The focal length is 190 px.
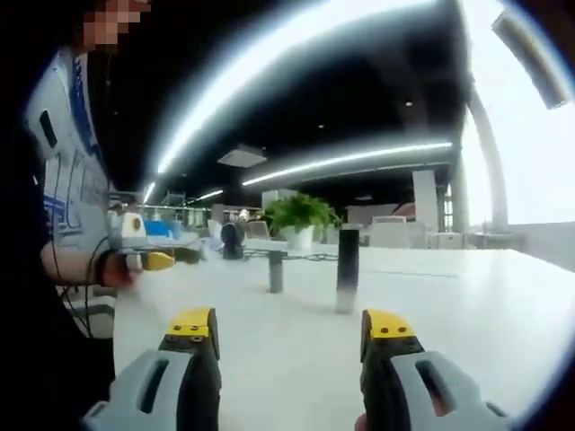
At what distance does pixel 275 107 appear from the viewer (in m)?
2.414

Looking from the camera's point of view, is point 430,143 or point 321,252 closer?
point 321,252

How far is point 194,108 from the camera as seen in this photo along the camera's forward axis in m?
2.145

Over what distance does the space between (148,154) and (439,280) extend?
4928 millimetres

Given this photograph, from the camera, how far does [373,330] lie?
0.253ft

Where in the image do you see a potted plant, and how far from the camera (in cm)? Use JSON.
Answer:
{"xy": [299, 218], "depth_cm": 96.4}

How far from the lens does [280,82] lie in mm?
1902

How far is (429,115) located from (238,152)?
363.1 centimetres

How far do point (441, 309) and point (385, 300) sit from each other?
0.103m

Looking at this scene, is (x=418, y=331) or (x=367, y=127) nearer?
(x=418, y=331)

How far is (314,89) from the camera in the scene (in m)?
2.041

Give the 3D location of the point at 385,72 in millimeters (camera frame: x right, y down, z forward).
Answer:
(1057, -1762, 1541)

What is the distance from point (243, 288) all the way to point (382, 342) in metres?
0.340

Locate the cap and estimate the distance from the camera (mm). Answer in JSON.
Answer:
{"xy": [277, 270], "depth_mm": 339}

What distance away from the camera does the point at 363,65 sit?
1.524m

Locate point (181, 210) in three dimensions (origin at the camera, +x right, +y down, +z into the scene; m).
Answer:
(-3.270, -0.301, 4.728)

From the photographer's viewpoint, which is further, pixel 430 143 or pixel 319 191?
pixel 319 191

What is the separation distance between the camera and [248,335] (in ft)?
0.628

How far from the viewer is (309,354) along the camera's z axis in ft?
0.519
